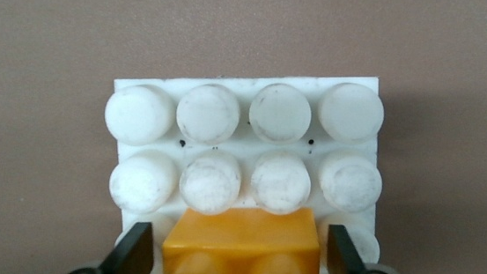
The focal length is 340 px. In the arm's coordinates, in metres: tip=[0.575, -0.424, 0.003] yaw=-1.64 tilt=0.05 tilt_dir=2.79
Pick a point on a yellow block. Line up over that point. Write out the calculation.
Yellow block: at (241, 261)
Going straight down, the gripper lands at: (241, 235)
Error right in the picture ≈ 0.003 m
Error up in the picture ≈ 0.003 m
Picture right, in the arm's axes = (cos(yaw), sin(yaw)) = (cos(-1.64), sin(-1.64)) = (-0.069, -0.998)
Picture up, in the arm's axes = (-sin(yaw), cos(yaw)) = (0.998, -0.069)
Move = error right × picture right + error up × picture up = 0.003 × (-0.069, -0.998) + 0.003 × (0.998, -0.069) = (0.003, -0.003) m
New position = tip + move = (0.575, -0.424) + (0.003, -0.003) = (0.578, -0.427) m
Distance to move = √(0.003² + (-0.003)²) = 0.004 m
Lined up already (within 0.02 m)? 0.004 < 0.02, so yes
